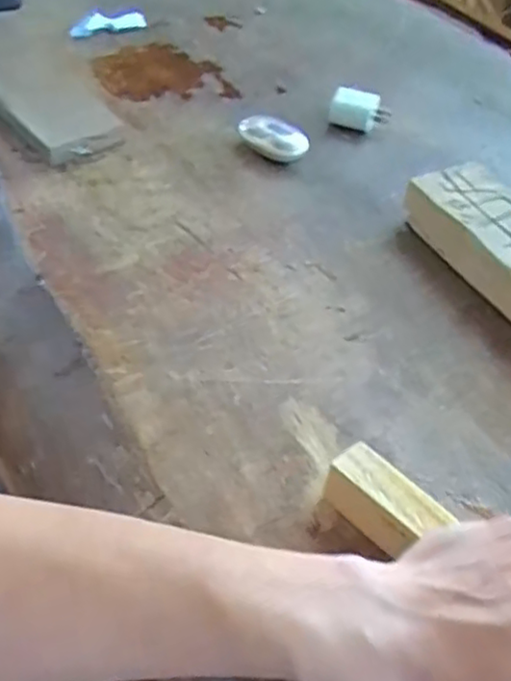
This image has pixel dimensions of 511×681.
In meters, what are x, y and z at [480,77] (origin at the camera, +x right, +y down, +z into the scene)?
(0.244, -0.285, 0.735)

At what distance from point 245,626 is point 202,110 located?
19.90 inches

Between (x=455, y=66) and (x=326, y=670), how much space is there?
662 mm

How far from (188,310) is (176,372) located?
59mm

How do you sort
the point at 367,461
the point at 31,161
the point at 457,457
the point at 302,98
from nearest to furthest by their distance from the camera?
the point at 367,461 → the point at 457,457 → the point at 31,161 → the point at 302,98

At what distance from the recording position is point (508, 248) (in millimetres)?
486

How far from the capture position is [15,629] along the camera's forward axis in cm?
26.7

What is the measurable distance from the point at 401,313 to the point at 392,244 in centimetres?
7.1

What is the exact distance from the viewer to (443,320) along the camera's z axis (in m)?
0.482

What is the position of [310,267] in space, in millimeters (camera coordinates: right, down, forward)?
(41, -54, 511)

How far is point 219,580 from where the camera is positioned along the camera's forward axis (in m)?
0.281

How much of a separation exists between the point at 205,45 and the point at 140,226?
31.3 cm

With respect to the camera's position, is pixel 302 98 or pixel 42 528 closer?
pixel 42 528

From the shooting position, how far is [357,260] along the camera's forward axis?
520 mm

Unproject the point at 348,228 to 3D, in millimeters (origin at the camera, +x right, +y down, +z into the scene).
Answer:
(74, -89, 542)

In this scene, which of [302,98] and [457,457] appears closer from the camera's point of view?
[457,457]

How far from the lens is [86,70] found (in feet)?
2.194

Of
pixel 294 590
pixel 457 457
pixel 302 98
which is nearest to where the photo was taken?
pixel 294 590

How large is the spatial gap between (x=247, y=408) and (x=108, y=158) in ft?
0.895

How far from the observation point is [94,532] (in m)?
0.291

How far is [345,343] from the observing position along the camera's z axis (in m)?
0.468

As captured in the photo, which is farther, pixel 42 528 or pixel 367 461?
pixel 367 461

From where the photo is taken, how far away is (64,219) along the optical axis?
52.9cm
